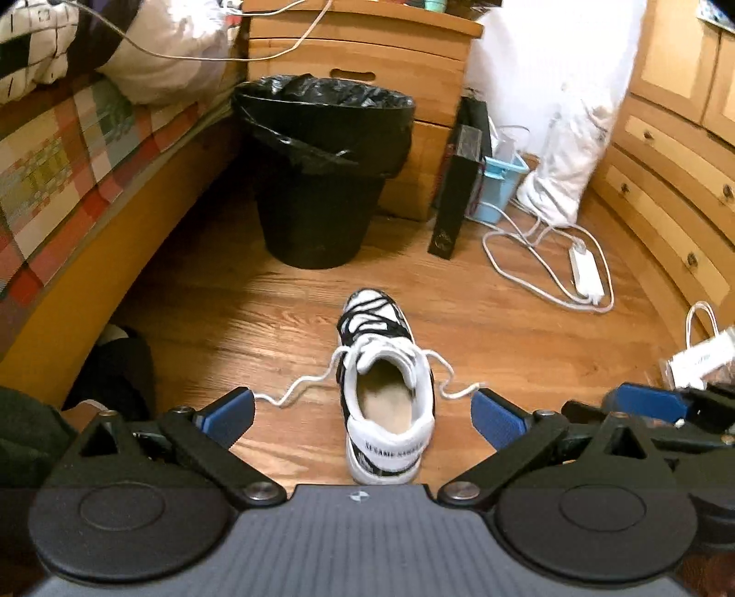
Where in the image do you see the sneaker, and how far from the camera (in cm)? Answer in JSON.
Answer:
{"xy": [386, 395], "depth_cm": 40.8}

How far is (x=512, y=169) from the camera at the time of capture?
27.35 inches

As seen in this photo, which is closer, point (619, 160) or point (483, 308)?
point (483, 308)

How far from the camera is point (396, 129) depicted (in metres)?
0.42

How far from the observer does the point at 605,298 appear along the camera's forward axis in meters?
0.68

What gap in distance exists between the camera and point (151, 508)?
47 millimetres

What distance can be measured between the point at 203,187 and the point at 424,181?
455 millimetres

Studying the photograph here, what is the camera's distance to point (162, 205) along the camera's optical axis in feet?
1.38

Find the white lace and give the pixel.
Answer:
(309, 379)

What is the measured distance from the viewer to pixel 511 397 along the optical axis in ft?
1.49

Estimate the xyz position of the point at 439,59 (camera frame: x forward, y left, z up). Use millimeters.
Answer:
(512, -146, 468)

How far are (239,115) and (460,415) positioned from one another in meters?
0.51

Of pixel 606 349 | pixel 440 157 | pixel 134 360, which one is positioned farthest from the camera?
pixel 440 157

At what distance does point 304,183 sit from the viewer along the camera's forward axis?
0.45 m

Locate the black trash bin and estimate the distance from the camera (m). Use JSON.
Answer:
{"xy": [322, 175], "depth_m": 0.436}

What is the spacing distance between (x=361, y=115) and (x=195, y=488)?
16.68 inches

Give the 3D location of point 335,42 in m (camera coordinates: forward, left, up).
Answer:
(0.502, 0.052, 0.498)

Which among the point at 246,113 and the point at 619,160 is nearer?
the point at 246,113

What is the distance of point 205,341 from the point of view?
0.45 metres

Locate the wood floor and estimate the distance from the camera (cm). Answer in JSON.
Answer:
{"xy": [506, 331], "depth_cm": 55.3}

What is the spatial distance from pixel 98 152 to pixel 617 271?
45.73 inches
